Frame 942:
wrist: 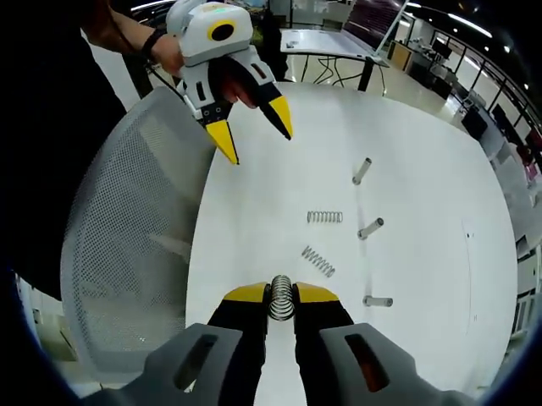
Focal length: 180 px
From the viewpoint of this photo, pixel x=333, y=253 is 242 millimeters away.
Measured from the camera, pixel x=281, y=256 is 241 millimeters away.
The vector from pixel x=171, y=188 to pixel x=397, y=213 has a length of 403 millimeters.
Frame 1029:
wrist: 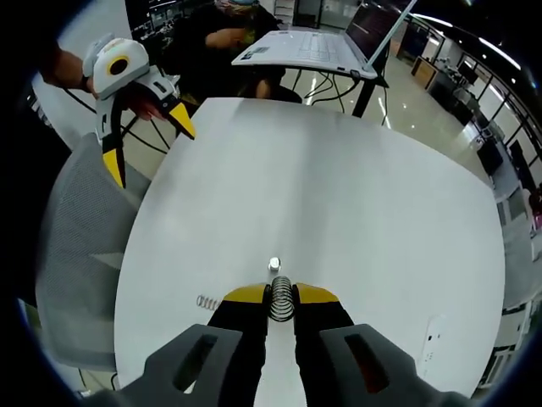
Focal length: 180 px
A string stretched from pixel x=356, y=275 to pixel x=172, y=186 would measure 336 millimeters.
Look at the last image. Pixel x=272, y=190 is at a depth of 283 millimeters.
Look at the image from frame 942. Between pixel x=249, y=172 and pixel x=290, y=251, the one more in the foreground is pixel x=290, y=251.
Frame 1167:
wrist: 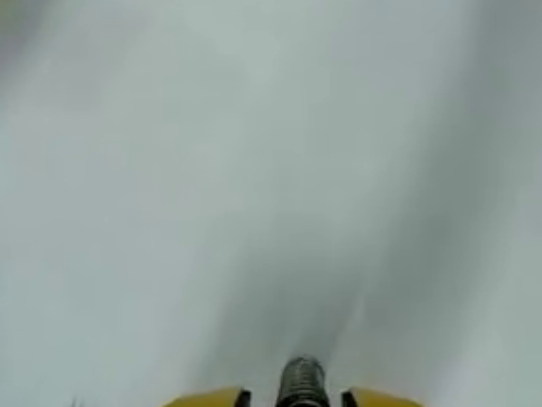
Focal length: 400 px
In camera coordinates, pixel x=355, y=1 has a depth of 187 millimeters.
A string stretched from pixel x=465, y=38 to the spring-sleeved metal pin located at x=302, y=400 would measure 186 millimeters.
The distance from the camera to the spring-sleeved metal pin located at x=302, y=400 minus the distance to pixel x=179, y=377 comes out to -55 millimeters.
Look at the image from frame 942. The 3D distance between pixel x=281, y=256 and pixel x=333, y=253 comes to 75 millimeters.
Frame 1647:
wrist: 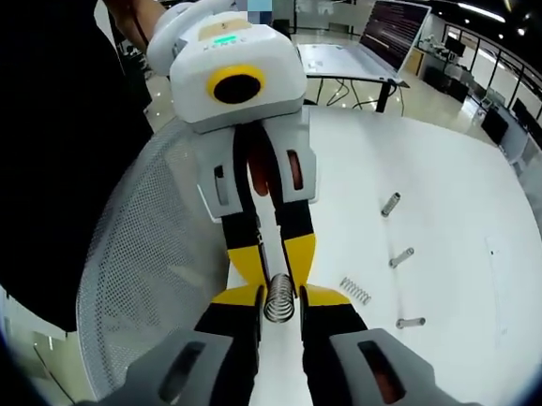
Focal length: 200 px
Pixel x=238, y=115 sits 110 millimeters from the camera.
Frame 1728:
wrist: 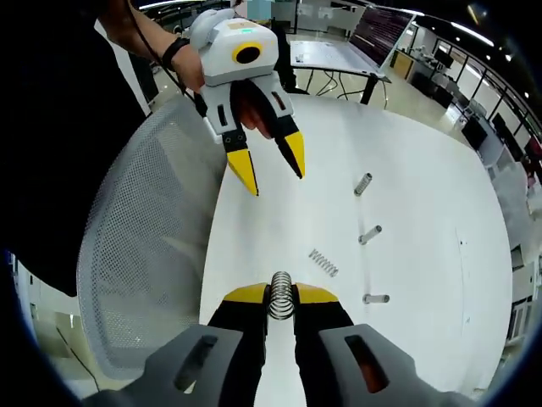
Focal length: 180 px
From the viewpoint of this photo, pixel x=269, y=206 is 308 millimeters away.
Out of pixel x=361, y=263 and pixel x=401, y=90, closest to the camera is pixel x=361, y=263.
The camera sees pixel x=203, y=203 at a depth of 353 millimeters.
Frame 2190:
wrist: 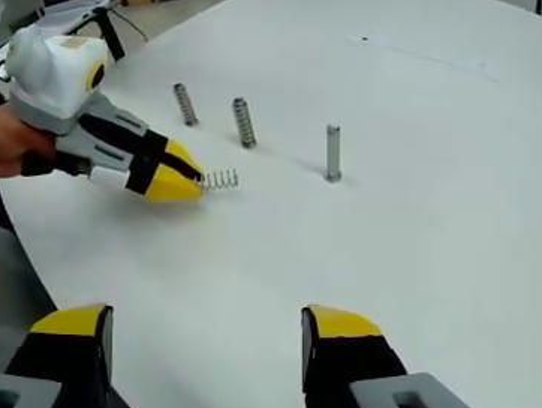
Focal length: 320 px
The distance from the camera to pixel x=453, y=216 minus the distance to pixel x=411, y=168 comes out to -42 millimeters.
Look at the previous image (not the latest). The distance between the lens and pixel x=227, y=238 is 282 millimeters.
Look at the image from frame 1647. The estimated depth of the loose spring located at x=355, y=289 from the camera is 253 millimeters.
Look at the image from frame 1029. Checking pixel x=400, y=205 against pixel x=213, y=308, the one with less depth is pixel x=213, y=308.
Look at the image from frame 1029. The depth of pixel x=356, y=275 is 232 millimeters.
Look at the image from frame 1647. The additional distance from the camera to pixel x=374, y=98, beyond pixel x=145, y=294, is 1819 millimeters.
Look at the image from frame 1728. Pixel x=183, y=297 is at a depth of 312 millimeters.
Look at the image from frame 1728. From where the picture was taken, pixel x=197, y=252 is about 364 millimeters away.
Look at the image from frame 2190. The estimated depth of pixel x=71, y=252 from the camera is 274 millimeters.
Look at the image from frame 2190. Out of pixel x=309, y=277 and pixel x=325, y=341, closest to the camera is pixel x=325, y=341.
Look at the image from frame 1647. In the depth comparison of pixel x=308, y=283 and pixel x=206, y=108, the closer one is pixel x=206, y=108.
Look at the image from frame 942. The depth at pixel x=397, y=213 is 269 millimeters.
